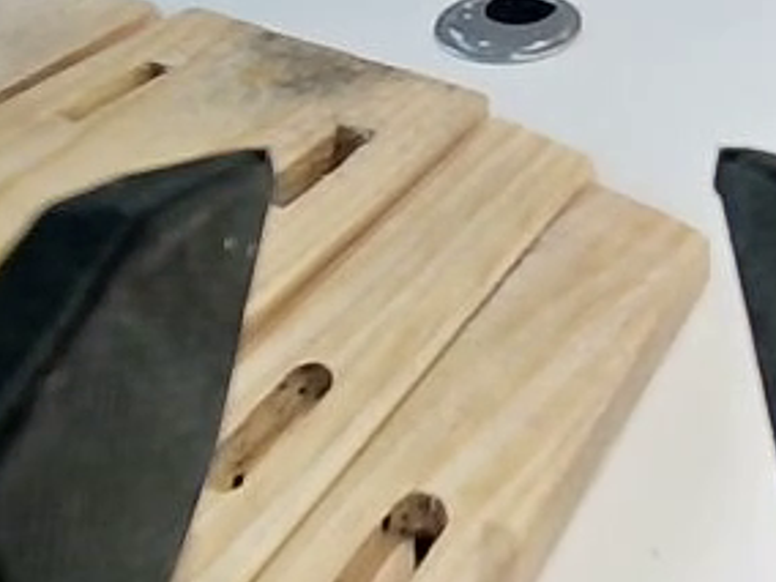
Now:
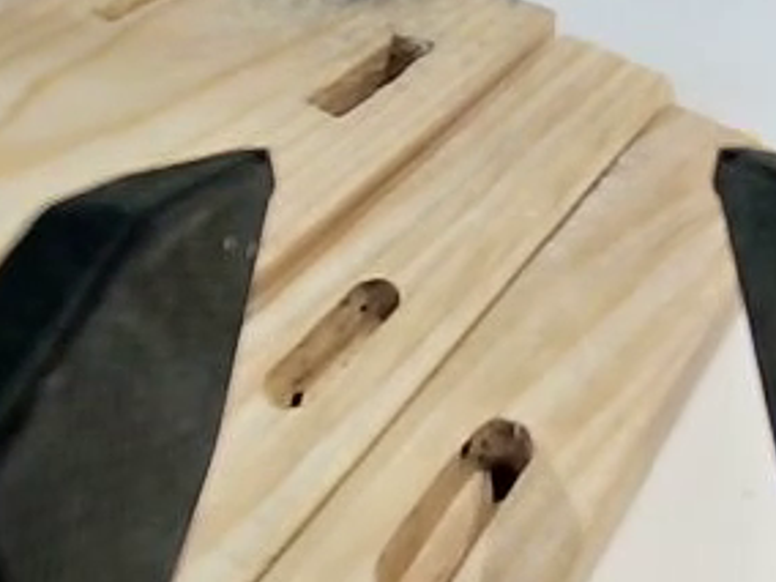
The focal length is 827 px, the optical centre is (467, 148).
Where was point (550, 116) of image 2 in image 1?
[479, 197]
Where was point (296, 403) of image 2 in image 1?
[237, 484]
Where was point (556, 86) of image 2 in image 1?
[486, 168]
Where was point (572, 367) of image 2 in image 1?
[487, 439]
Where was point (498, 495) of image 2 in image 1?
[416, 565]
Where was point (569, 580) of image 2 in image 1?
out of view
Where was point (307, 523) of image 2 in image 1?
out of view
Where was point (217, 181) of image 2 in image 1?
on the gripper
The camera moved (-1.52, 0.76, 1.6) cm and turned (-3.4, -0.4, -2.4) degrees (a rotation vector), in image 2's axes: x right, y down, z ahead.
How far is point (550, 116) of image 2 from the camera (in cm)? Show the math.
In image 1: (479, 197)
Lens distortion: small
Corrected for the turn = (479, 197) rotated by (3.4, 0.4, 2.4) degrees = (484, 148)
Shift in x = 484 - 550 = -66 px
Pixels from centre = 484 - 467 = 17 px
Depth = (focal length * move right - pixels from centre * move ahead) / shift = (827 * (-1.52) - 17 * 1.6) / (-66) = (-1257.04 - 27.2) / (-66) = -1284.24 / (-66) = 19.5 cm
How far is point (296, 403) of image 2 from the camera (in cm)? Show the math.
In image 1: (237, 484)
Lens distortion: small
Corrected for the turn = (237, 484) rotated by (3.4, 0.4, 2.4) degrees = (236, 418)
Shift in x = 236 - 296 = -60 px
Pixels from centre = 236 - 467 = -231 px
Depth = (focal length * move right - pixels from centre * move ahead) / shift = (827 * (-1.52) - (-231) * 1.6) / (-60) = (-1257.04 - (-369.6)) / (-60) = -887.44 / (-60) = 14.8 cm
